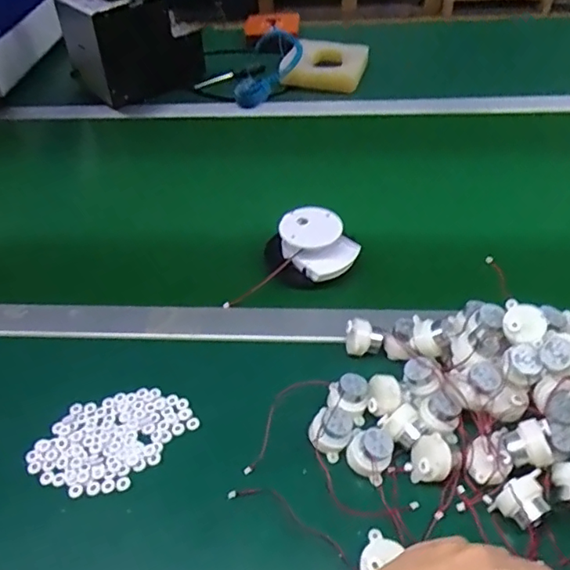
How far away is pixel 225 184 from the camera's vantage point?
1.007 meters

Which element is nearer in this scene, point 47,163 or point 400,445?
point 400,445

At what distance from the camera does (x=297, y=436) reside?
17.13 inches

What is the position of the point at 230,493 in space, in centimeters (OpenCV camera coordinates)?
(-4.1, 15.6, 41.8)

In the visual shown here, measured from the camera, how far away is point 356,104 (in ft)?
2.894

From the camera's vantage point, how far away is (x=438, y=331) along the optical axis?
0.468m

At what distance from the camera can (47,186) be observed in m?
1.007

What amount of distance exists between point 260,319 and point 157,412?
0.134 meters

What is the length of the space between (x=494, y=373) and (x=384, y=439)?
0.095 metres

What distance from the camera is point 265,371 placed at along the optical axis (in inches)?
19.20

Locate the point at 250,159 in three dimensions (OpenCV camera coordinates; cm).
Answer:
(-5.9, -21.4, 94.7)

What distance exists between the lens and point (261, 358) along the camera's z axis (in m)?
0.501

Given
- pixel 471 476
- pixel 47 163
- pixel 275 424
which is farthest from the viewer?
pixel 47 163

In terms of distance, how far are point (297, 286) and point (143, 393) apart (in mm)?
187

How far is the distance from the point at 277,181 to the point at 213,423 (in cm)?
63.5

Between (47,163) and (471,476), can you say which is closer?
(471,476)

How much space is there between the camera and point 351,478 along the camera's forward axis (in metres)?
0.424

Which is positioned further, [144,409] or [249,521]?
[144,409]

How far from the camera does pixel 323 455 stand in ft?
1.419

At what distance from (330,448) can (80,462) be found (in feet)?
0.647

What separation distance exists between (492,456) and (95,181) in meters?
0.839

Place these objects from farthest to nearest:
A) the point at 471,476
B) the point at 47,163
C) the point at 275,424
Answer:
the point at 47,163, the point at 275,424, the point at 471,476

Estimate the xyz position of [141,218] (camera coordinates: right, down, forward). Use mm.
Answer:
(-285, -131, 1108)
